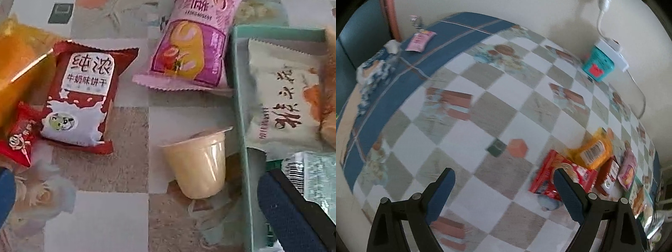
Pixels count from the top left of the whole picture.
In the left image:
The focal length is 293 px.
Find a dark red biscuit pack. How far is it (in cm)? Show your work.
Position in the image: (81, 97)
Opposite edges: (49, 86), (113, 100)
Span in the image = √((113 - 49)² + (100 - 86)²) = 66 px
Physical span ≈ 4.4 cm
Distance = focal length · physical span / span in the image = 293 · 4.4 / 66 = 19.5 cm
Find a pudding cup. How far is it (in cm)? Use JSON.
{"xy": [197, 161], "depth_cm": 15.8}
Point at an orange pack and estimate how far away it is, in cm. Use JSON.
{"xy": [1, 76], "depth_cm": 18.6}
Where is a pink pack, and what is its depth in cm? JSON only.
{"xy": [195, 38], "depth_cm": 19.6}
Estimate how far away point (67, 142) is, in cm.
17.9
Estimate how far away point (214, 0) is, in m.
0.21
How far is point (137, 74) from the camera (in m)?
0.20
